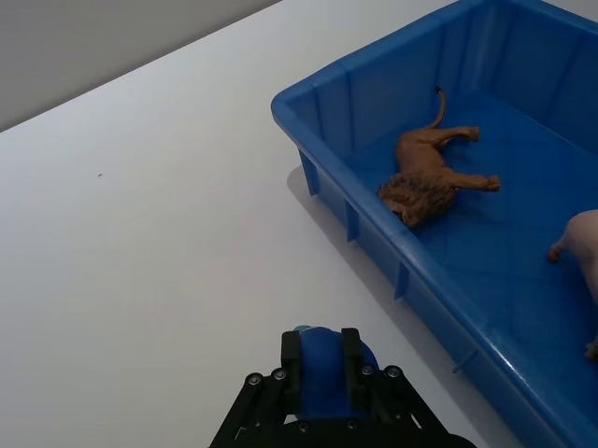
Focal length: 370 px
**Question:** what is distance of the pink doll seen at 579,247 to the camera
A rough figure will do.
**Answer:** 171 millimeters

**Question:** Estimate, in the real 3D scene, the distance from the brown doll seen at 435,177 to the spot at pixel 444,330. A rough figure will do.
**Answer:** 86 millimeters

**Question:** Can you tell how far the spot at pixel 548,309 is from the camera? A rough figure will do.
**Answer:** 189 millimeters

